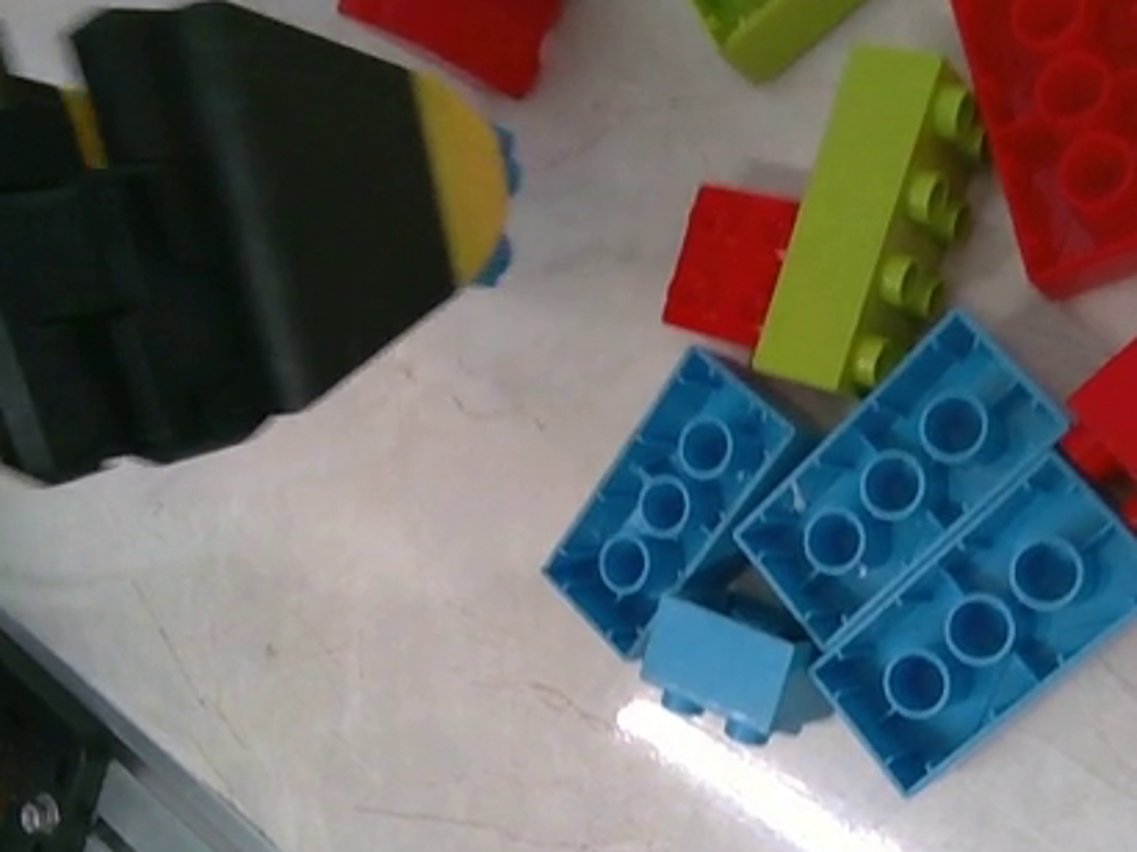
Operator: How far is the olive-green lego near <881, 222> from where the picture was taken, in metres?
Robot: It's roughly 0.201 m from the lens.
